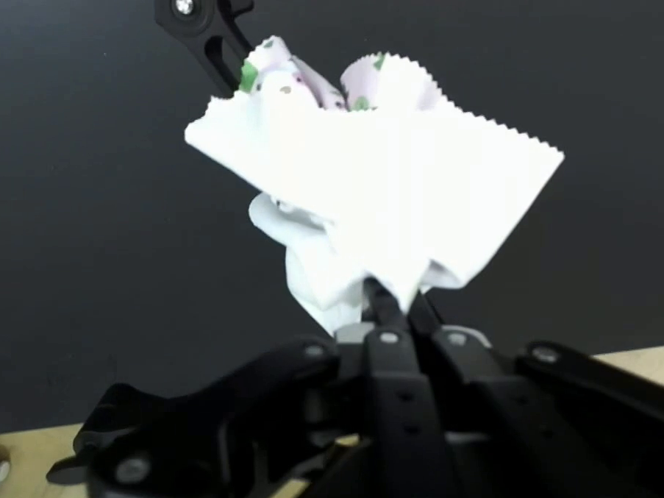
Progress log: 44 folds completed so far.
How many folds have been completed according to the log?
The log says 44 folds have been completed.
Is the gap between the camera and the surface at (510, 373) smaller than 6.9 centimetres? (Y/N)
N.
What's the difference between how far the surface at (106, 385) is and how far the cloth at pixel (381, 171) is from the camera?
~37.9 centimetres.
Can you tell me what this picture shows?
A black robotic gripper is holding a crumpled, mostly white cloth over a dark surface, with another black gripper part touching the scene from the top.
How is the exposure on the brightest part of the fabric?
Overexposed and washed out
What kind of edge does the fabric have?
A zigzag, pinked edge
